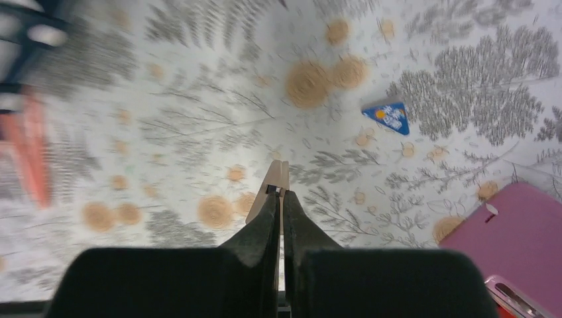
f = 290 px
Tell me the distance from the camera to the small blue triangle at pixel (388,116). (in metres) approximately 0.270 m
0.5 m: is the pink case at pixel (509,232) farther than that from the camera? no
For this image, determine the depth of the point at (514,215). (in metres) approximately 0.264 m
Give the depth of the point at (393,159) relative to the camera. (in metres) approximately 0.292 m
Tell me the distance from the camera to the point at (112,153). (in metres) approximately 0.318 m
Determine whether the point at (6,206) is positioned at a distance of less than 0.2 m from the camera. no
Tell me how far it is between the small blue triangle at pixel (388,116) and the pink case at pixel (509,232). (in metres) approximately 0.152 m
